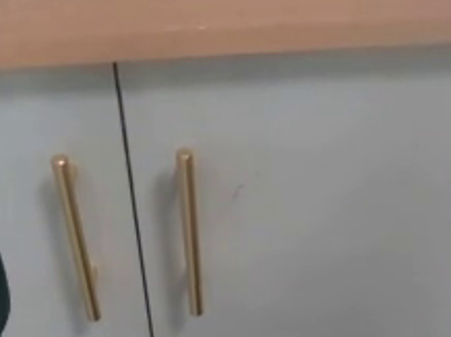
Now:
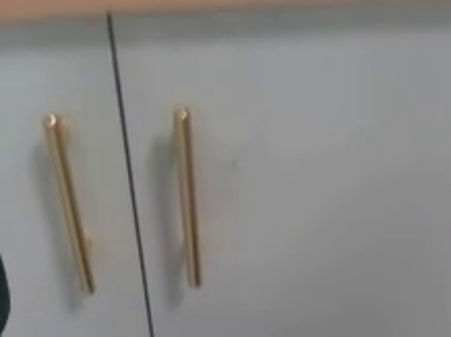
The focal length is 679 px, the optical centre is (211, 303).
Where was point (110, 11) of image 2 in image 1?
[116, 61]
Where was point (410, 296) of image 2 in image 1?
[405, 320]
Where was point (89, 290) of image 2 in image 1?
[95, 317]
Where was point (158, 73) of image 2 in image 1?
[163, 117]
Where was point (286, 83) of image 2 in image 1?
[284, 124]
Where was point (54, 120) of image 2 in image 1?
[62, 161]
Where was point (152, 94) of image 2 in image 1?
[156, 134]
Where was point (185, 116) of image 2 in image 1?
[188, 157]
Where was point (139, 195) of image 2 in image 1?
[143, 227]
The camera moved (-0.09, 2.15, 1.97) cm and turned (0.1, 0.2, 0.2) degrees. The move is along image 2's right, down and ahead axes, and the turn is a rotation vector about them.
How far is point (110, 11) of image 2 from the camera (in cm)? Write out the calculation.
Match in image 1: (116, 61)
Lens distortion: small
Corrected for the turn = (116, 61) rotated by (-0.1, -0.2, -0.2) degrees = (113, 63)
Shift in y = 63 − 11 = 52 px
Pixels from centre = 63 − 303 = -240 px
Depth = (focal length × move down − pixels from centre × move ahead) ÷ shift = (679 × 2.15 − (-240) × 1.97) ÷ 52 = (1459.85 − (-472.8)) ÷ 52 = 1932.65 ÷ 52 = 37.2 cm
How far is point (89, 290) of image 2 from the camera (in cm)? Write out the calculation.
Match in image 1: (95, 317)
Lens distortion: small
Corrected for the turn = (95, 317) rotated by (-0.1, -0.2, -0.2) degrees = (93, 319)
Shift in y = 319 − 290 = 29 px
Pixels from centre = 319 − 303 = 16 px
Depth = (focal length × move down − pixels from centre × move ahead) ÷ shift = (679 × 2.15 − 16 × 1.97) ÷ 29 = (1459.85 − 31.52) ÷ 29 = 1428.33 ÷ 29 = 49.3 cm
